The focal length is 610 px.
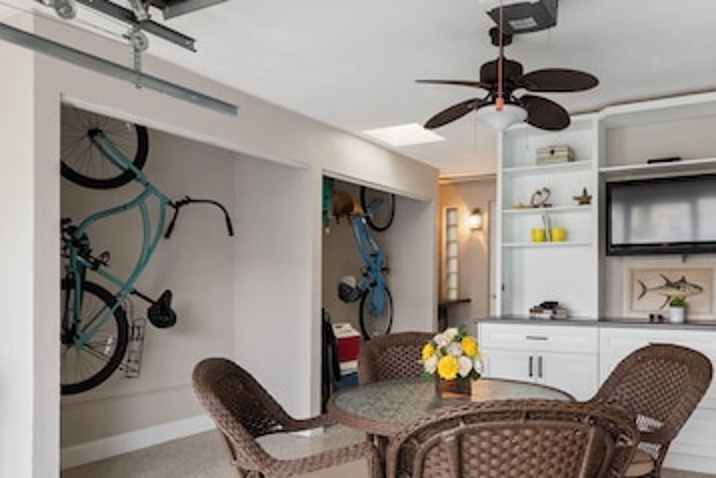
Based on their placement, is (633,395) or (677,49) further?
(677,49)

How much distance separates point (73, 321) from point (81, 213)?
0.77 m

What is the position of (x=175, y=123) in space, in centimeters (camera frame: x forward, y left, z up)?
(410, 112, 71)

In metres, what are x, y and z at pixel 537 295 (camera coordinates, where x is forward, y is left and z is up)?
(5.05, -1.54, -0.48)

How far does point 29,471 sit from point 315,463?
1972 millimetres

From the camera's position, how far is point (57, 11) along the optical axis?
9.79ft

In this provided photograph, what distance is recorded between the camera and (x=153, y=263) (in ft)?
16.6

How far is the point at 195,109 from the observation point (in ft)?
13.9

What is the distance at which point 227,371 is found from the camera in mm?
2646

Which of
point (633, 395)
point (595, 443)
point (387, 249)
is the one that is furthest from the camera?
point (387, 249)

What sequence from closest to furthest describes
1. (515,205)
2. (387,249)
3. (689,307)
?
(689,307), (515,205), (387,249)

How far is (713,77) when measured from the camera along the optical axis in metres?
3.93

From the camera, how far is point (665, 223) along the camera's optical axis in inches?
172

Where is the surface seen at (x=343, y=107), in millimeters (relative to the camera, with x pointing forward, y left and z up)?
(4830, 89, 990)

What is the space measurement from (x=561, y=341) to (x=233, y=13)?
9.89ft

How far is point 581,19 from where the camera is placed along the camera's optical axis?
3.16 metres

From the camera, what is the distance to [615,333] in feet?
13.4

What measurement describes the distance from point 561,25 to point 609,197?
180 centimetres

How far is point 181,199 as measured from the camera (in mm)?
5269

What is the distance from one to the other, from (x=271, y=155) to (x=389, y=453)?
3.33m

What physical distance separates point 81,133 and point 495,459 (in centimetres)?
402

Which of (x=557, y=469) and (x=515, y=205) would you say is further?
(x=515, y=205)

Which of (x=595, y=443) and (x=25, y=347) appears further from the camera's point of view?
(x=25, y=347)
